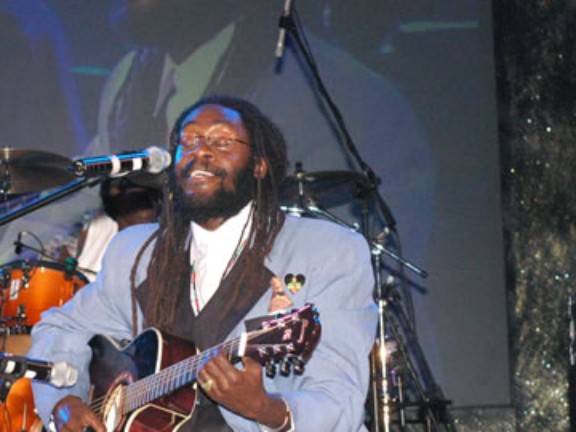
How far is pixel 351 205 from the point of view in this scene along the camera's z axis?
7.58 metres

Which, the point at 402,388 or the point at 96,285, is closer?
the point at 96,285

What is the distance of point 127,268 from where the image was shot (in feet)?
12.9

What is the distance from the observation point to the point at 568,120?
7567 mm

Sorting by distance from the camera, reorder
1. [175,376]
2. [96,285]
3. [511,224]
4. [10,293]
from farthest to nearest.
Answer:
[511,224], [10,293], [96,285], [175,376]

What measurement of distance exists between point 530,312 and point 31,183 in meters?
3.35

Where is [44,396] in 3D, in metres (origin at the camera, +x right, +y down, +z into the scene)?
(-0.82, 0.60, 3.71)

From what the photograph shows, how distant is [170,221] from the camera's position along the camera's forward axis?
401 centimetres

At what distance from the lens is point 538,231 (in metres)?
7.51

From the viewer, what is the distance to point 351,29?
7831mm

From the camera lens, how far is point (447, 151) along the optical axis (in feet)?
25.4

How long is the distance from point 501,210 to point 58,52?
3.24 m

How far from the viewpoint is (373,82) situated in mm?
7778

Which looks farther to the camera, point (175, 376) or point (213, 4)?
point (213, 4)

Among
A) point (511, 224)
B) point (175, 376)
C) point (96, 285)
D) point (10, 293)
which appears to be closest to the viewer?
point (175, 376)

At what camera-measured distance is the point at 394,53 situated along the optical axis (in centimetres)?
781

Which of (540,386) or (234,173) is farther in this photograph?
(540,386)

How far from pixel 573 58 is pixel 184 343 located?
4.86 m

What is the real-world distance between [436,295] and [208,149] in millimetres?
4048

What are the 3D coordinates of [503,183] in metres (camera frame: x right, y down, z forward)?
(1.45, -0.22, 7.71)

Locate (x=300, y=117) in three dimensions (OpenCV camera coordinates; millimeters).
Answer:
(81, -675, 7702)

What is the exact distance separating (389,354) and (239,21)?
8.83 ft

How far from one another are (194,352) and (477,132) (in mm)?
4665
